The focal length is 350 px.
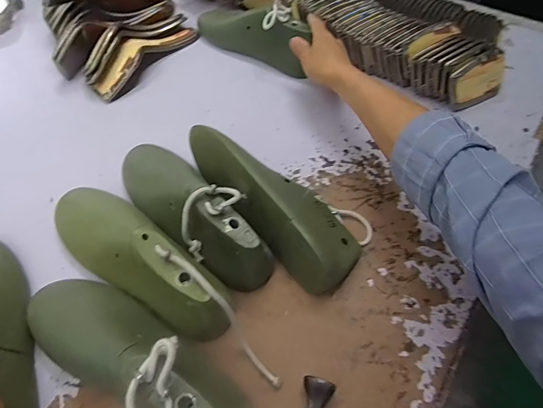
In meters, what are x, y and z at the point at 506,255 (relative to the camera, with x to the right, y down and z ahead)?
(0.166, 0.037, 0.246)

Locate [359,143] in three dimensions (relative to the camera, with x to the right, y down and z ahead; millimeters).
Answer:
(125, -86, 496)

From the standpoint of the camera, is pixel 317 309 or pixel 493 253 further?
pixel 317 309

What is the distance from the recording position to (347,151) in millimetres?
490

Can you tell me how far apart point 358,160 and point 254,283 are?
9.03 inches

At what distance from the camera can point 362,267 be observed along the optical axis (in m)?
0.391

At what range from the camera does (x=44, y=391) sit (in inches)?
13.10

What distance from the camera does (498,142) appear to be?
49.7 centimetres

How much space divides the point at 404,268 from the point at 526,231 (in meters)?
0.156

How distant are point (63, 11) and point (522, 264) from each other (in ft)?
2.470

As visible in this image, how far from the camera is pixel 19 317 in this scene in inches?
13.83

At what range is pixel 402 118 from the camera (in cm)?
35.8

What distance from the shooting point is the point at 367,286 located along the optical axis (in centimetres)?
38.0

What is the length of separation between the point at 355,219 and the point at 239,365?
211 millimetres

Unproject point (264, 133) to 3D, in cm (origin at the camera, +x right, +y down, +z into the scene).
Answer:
(-1.0, -10.5, 52.1)

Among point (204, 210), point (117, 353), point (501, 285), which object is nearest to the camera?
point (501, 285)

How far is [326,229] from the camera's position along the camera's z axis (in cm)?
38.0

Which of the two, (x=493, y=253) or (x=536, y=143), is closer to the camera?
(x=493, y=253)

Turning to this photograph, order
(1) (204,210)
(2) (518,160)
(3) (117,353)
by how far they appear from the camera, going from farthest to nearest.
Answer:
(2) (518,160) → (1) (204,210) → (3) (117,353)

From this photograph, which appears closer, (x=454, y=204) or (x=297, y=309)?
(x=454, y=204)

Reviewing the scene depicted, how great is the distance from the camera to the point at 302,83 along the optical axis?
1.874 feet

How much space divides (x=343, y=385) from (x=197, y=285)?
167 millimetres

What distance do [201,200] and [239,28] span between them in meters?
0.380
